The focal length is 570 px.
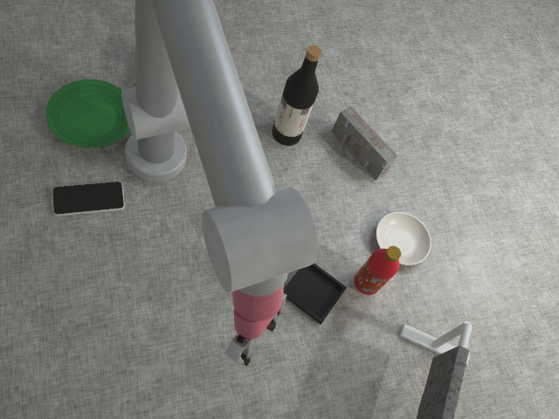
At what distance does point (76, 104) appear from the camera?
4.464ft

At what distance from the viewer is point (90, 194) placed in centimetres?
125.7

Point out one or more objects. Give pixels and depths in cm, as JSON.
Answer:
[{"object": "phone", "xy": [87, 198], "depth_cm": 125.2}, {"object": "box", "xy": [363, 142], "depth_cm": 138.2}, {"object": "plate", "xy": [87, 113], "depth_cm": 135.4}, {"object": "bottle", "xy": [377, 270], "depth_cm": 117.0}]

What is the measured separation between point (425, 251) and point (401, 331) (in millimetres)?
205

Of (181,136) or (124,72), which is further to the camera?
(124,72)

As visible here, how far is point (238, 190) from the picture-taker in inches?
26.86

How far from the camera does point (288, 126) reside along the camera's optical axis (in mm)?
1351

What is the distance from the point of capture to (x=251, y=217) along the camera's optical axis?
2.180 feet

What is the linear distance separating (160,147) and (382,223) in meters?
0.54

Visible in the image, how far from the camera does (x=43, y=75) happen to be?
1385 millimetres

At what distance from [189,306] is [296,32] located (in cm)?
85.0

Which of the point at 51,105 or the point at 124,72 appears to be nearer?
the point at 51,105

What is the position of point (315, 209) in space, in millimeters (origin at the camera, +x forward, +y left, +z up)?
(1354, -87, 1)

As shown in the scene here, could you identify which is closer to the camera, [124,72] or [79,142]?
[79,142]

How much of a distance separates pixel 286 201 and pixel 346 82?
94.8 cm

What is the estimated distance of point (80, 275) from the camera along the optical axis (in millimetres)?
1180

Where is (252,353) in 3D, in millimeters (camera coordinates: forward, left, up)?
(1170, 54, -295)

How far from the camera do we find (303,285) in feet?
4.12
